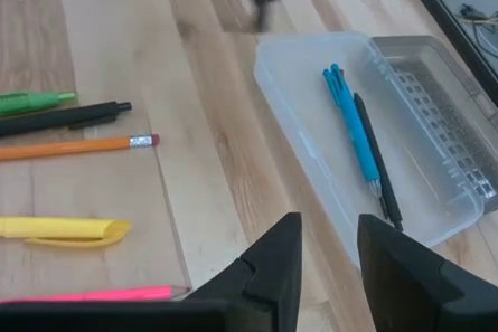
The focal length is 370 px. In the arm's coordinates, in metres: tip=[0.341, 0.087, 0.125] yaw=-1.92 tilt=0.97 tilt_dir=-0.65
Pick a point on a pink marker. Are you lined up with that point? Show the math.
Pink marker: pixel (175, 291)
Where the gripper would land, going straight down: (219, 307)
Error right in the picture ≈ -0.028 m
Error up in the picture ≈ 0.007 m
Picture right, in the arm's axes = (cos(yaw), sin(yaw)) = (cos(-1.92), sin(-1.92)) = (-0.342, -0.940)
Picture up, in the arm's axes = (-sin(yaw), cos(yaw)) = (0.940, -0.342)
Move = error right * picture right + error up * picture up = -0.028 * (-0.342, -0.940) + 0.007 * (0.940, -0.342) = (0.016, 0.024) m
New position = tip + move = (0.341, 0.087) + (0.016, 0.024) = (0.357, 0.111) m
Length of the move = sqrt(0.016^2 + 0.024^2) = 0.029 m
Lined up (within 0.02 m)? 0.029 >= 0.02, so no
